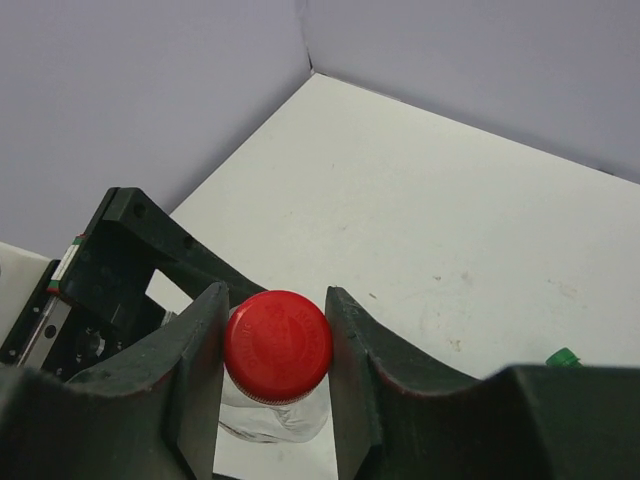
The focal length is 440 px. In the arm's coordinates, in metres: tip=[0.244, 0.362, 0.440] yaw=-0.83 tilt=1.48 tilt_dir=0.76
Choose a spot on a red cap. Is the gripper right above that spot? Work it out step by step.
Red cap: pixel (277, 342)
Spot straight below the gripper: (374, 465)
Gap right in the image ≈ 0.007 m, ignoring height (the point only appears left of the landing spot because of the viewpoint)
Gap up in the image ≈ -0.027 m, ignoring height (the point only appears above the landing spot because of the viewpoint)
Image right, in the arm's axes = (cos(yaw), sin(yaw)) = (cos(-0.83), sin(-0.83)) = (0.675, -0.738)
Image up, in the arm's axes = (-sin(yaw), cos(yaw)) = (0.738, 0.675)
Move = gap right × image right + gap up × image up = 0.007 × (0.675, -0.738) + (-0.027) × (0.738, 0.675) = (-0.015, -0.023) m
New position = tip + move = (0.244, 0.362) + (-0.015, -0.023) = (0.229, 0.339) m
Length of the move = √((-0.015)² + (-0.023)²) = 0.027 m
Lined up (within 0.02 m)? 0.027 ≥ 0.02, so no
